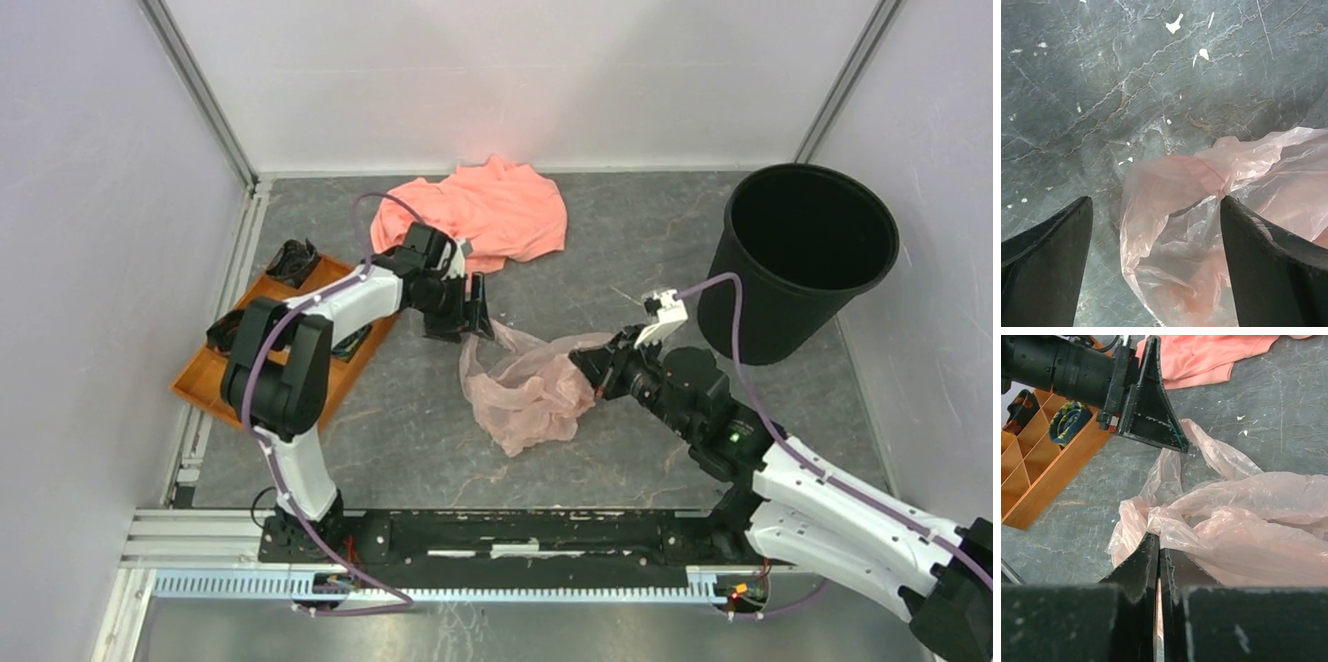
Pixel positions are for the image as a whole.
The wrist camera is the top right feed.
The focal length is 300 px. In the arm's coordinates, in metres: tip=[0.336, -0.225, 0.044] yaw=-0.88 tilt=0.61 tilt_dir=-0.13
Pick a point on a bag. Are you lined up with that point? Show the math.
Bag: at (1274, 197)
Spot straight below the gripper: (1135, 178)
Error right in the picture: about 0.078 m
Error up in the picture: about -0.018 m
Picture right, in the arm's axes = (cos(yaw), sin(yaw)) = (cos(-0.88), sin(-0.88)) = (0.637, -0.771)
Picture up, in the arm's axes = (-sin(yaw), cos(yaw)) = (0.771, 0.637)
Move = error right * picture right + error up * picture up = 0.078 * (0.637, -0.771) + (-0.018) * (0.771, 0.637) = (0.036, -0.072) m
Target = tip + move = (0.336, -0.225) + (0.036, -0.072) = (0.372, -0.297) m
Distance to move = sqrt(0.036^2 + (-0.072)^2) = 0.080 m
Lined up (within 0.02 m)? 0.080 >= 0.02, so no
